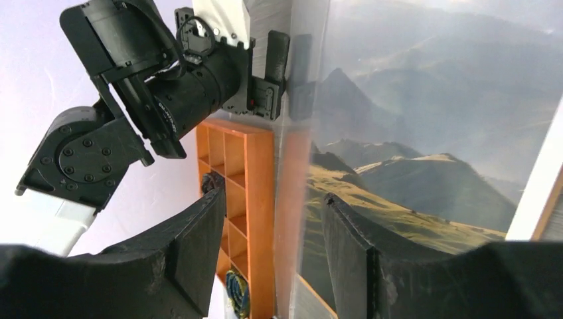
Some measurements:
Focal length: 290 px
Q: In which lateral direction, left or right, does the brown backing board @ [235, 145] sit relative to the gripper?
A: left
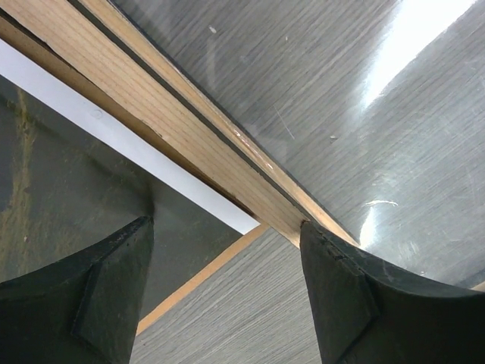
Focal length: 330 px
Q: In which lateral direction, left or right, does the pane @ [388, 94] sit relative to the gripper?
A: right
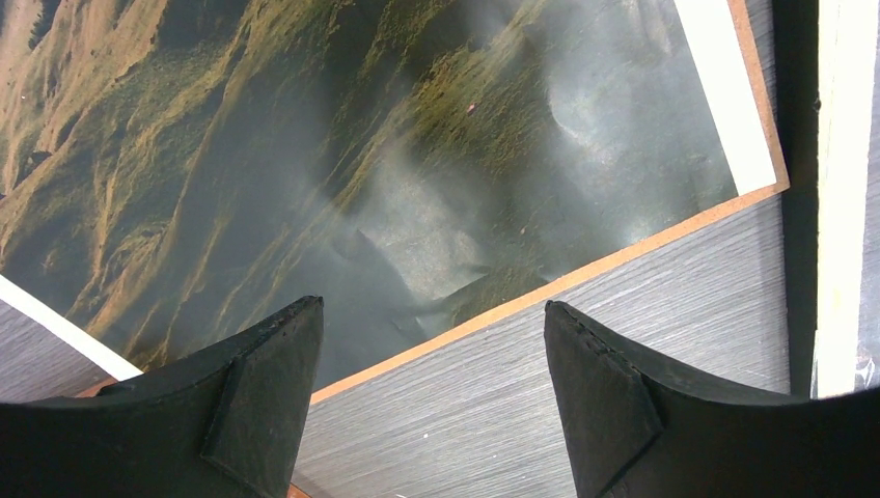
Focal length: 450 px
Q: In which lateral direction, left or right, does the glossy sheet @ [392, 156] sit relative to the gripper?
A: left
